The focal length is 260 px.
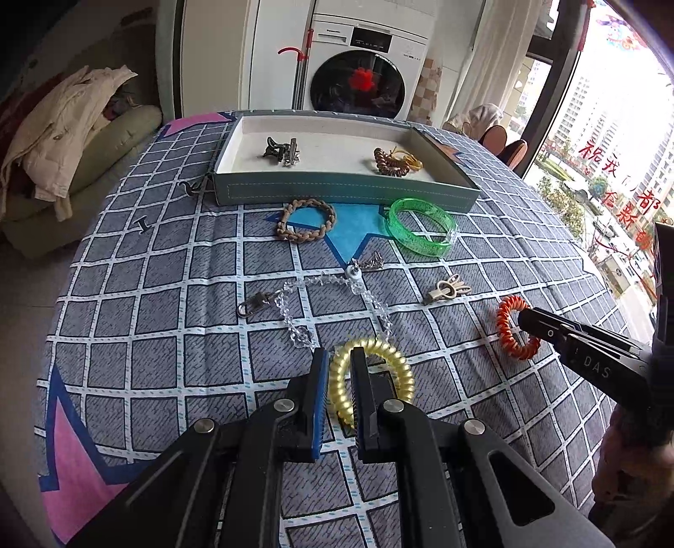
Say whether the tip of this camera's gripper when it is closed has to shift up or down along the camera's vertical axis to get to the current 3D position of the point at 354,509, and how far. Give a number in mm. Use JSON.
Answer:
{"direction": "down", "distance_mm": 82}

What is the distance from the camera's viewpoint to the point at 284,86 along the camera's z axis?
39.88 inches

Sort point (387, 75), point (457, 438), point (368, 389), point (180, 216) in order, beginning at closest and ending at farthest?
1. point (457, 438)
2. point (368, 389)
3. point (180, 216)
4. point (387, 75)

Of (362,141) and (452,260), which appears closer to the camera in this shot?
(452,260)

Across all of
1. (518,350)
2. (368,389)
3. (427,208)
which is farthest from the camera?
(427,208)

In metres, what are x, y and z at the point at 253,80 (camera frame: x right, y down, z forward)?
(-0.438, -1.055, 0.953)

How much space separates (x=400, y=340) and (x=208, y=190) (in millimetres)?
234

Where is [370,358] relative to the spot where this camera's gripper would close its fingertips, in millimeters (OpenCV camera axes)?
(20, 10, 30)

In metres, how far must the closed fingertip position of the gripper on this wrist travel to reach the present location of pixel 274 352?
0.044

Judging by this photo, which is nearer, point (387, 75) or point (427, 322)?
point (427, 322)

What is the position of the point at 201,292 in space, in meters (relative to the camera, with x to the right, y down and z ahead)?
(-0.097, 0.003, 0.164)

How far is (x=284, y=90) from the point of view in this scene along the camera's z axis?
3.389ft

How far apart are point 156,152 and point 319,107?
1.109 m

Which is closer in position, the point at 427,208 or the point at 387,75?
the point at 427,208

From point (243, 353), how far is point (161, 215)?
0.577ft

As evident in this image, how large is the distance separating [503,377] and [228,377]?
19.1cm

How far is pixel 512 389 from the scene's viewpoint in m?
0.157

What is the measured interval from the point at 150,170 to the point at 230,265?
238 millimetres

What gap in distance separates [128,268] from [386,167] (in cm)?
30.0

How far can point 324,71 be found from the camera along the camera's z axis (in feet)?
3.109

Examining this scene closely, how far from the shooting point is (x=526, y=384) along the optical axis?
16.0 cm

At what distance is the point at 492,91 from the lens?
854mm

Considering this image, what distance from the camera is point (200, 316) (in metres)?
0.154

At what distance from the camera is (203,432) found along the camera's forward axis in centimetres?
6.0

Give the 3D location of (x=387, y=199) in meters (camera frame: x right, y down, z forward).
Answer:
(0.049, -0.092, 0.255)

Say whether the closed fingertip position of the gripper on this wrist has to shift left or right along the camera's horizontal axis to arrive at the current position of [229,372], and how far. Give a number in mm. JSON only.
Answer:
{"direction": "left", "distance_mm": 64}

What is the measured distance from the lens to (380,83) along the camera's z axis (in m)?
1.028
